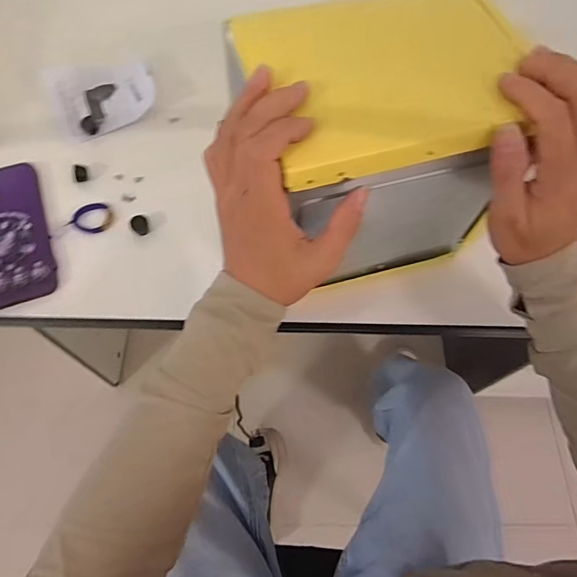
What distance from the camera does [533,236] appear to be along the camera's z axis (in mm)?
297

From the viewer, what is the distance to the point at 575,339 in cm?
32.1

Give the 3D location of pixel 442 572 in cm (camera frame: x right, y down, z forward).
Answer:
(15.6, 28.8, 45.4)

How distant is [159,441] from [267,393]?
860mm

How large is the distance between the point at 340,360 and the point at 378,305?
2.442 ft

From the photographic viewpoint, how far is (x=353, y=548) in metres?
0.582

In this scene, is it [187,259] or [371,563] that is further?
[371,563]

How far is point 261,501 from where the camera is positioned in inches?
36.32

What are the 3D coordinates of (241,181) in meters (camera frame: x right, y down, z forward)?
(-0.028, -0.064, 0.270)

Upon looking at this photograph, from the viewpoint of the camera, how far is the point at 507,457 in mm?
1062

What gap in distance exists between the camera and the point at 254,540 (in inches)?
22.41

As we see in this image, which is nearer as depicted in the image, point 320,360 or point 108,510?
point 108,510

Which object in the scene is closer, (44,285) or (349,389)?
(44,285)

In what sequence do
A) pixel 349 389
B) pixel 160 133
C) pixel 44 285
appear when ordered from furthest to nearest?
pixel 349 389 → pixel 160 133 → pixel 44 285

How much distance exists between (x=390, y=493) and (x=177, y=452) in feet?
1.316

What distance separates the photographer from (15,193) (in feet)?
1.530

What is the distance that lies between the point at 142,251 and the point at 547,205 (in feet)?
1.169

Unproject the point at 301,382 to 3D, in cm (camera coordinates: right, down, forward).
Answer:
(3.3, 24.4, 115.7)

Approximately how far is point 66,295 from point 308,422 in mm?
815

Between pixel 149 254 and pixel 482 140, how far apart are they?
319mm

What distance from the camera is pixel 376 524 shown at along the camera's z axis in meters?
0.578

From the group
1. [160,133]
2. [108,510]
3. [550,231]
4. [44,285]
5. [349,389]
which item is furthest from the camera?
[349,389]

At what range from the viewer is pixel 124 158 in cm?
50.3
